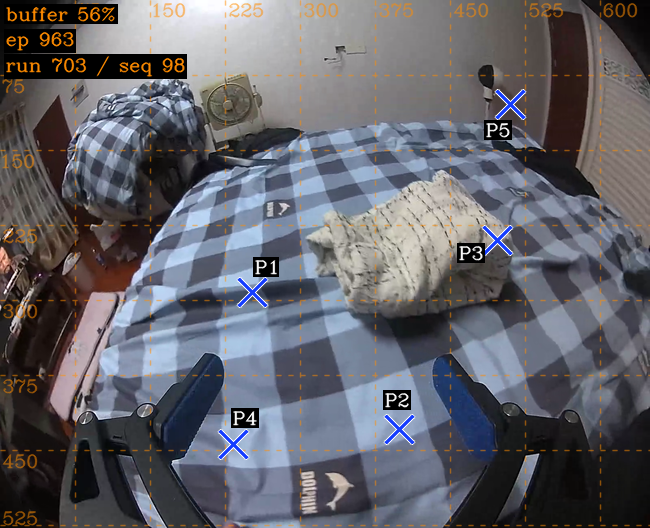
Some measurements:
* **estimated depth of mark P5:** 147 cm
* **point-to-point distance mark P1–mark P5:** 276 cm
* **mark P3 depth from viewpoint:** 23 cm
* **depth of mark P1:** 36 cm
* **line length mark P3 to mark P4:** 38 cm
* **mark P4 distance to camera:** 23 cm
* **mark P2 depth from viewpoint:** 22 cm
